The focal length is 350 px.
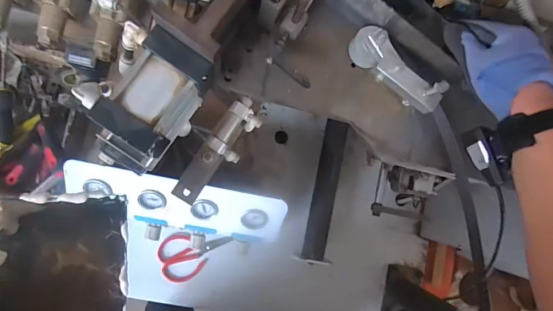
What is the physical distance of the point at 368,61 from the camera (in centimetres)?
45.3

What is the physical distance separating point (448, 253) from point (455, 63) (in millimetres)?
526

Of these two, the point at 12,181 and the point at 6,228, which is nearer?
the point at 6,228

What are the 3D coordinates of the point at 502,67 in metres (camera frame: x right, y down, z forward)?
(0.234, -0.091, 0.369)

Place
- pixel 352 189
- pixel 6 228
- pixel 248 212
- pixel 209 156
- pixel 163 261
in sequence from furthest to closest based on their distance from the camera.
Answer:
pixel 352 189 → pixel 163 261 → pixel 248 212 → pixel 209 156 → pixel 6 228

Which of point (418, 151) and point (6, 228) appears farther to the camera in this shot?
point (418, 151)

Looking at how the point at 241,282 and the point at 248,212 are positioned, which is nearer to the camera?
the point at 248,212

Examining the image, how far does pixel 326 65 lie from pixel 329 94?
0.130 feet

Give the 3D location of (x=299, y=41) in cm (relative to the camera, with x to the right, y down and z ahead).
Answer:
(3.1, -15.2, 46.7)

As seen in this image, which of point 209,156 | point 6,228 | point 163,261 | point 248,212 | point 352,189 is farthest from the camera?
point 352,189

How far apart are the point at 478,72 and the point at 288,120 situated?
0.444 m

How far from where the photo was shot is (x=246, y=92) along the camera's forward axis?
446 mm

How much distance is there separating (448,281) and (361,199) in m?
0.265

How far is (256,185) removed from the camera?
78.1 centimetres

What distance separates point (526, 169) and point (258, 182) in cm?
52.4

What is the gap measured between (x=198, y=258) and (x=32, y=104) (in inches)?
17.83

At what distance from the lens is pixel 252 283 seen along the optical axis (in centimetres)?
77.5

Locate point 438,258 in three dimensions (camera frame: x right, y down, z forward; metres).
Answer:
(0.375, 0.240, 0.813)

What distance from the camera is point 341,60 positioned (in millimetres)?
476

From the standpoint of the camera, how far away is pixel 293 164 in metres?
0.794

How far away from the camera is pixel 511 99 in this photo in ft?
1.195

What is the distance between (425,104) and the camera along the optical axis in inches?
17.24

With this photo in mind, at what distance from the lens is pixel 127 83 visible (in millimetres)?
370
